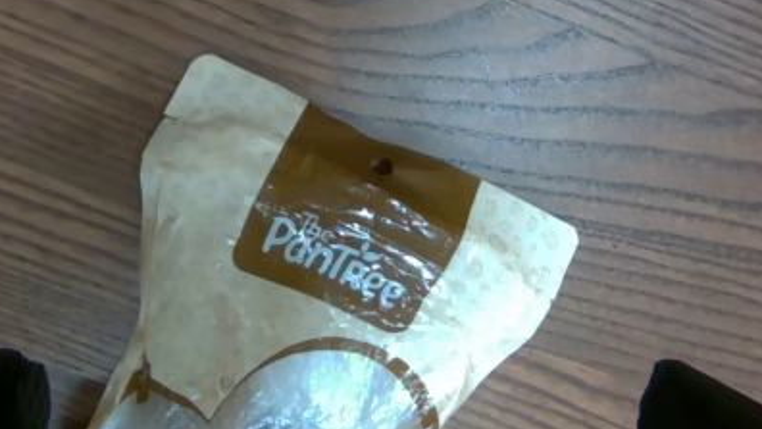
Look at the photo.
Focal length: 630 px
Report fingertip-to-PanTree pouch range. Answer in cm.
roughly 12.2 cm
